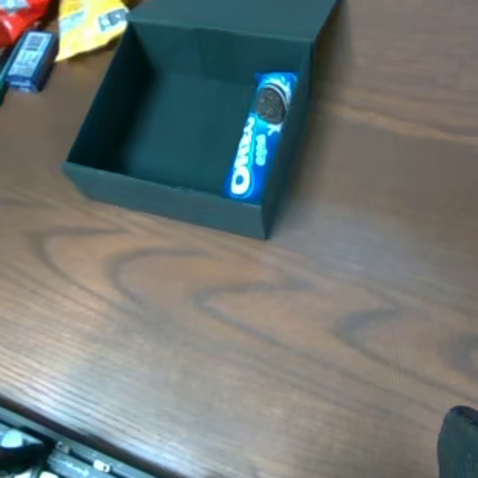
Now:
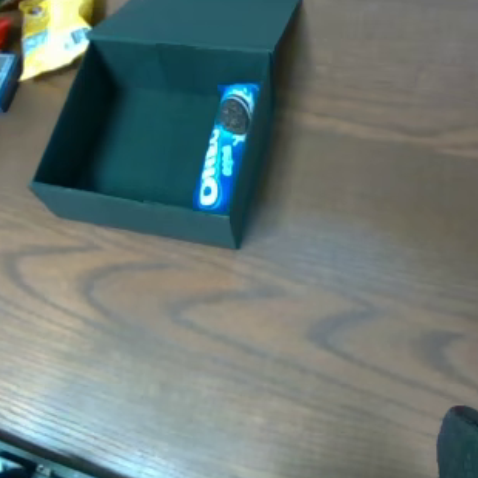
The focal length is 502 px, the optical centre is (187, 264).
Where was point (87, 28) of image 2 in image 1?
[124, 10]
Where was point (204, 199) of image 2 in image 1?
[235, 188]
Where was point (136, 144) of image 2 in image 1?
[169, 129]
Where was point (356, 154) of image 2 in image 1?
[393, 150]
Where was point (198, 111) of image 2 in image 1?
[233, 99]
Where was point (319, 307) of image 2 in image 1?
[346, 303]
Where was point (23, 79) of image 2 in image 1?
[59, 59]
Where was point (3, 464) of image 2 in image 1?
[23, 439]
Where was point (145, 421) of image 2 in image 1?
[165, 406]
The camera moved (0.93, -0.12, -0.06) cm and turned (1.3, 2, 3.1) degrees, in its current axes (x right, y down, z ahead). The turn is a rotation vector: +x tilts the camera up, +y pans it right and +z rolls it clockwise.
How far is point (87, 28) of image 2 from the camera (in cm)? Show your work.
Match in image 1: (124, 10)
Lens distortion: small
Corrected for the turn = (124, 10) rotated by (-1.3, -2, -3.1) degrees = (94, 27)
Disparity in x = 94 - 87 = 7 px, too small to triangulate
Depth ≈ 58.2 cm
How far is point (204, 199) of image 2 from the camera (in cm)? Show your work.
Match in image 1: (235, 188)
Lens distortion: small
Corrected for the turn = (235, 188) rotated by (-1.3, -2, -3.1) degrees = (213, 198)
Disparity in x = 213 - 204 = 9 px, too small to triangulate
Depth ≈ 47.7 cm
